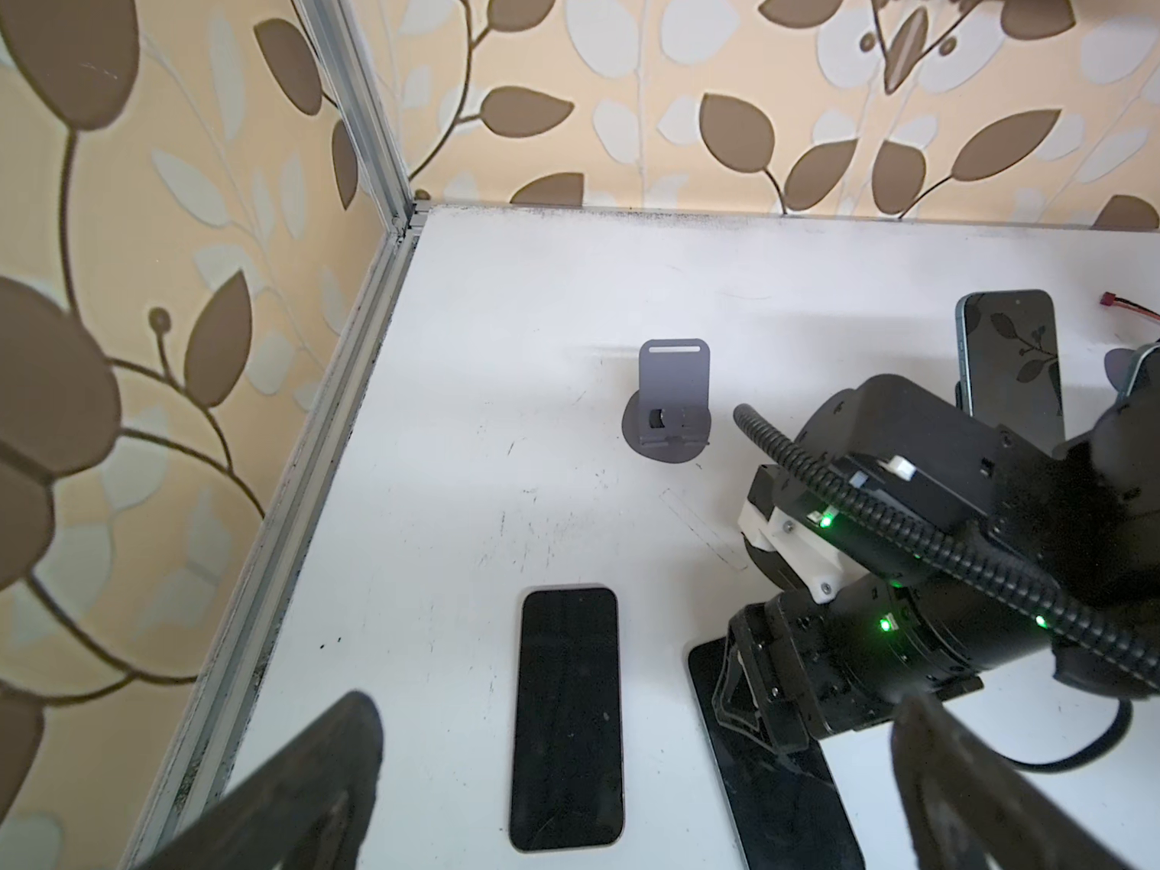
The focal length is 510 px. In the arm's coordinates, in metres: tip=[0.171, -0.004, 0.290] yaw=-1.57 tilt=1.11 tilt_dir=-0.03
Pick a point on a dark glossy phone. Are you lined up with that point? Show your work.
Dark glossy phone: at (566, 809)
Spot straight below the gripper: (610, 804)
Error right in the image: about -0.027 m
Error up in the image: about -0.003 m
Image right, in the arm's axes = (cos(yaw), sin(yaw)) = (cos(-1.57), sin(-1.57)) = (0.001, -1.000)
Image up, in the arm's axes = (-sin(yaw), cos(yaw)) = (1.000, 0.001)
Move = error right * image right + error up * image up = -0.027 * (0.001, -1.000) + (-0.003) * (1.000, 0.001) = (-0.003, 0.027) m
Goal = tip + move = (0.171, -0.004) + (-0.003, 0.027) = (0.168, 0.023) m
Length of the move = sqrt((-0.003)^2 + 0.027^2) = 0.027 m
Lined up (within 0.02 m)? 0.027 >= 0.02, so no
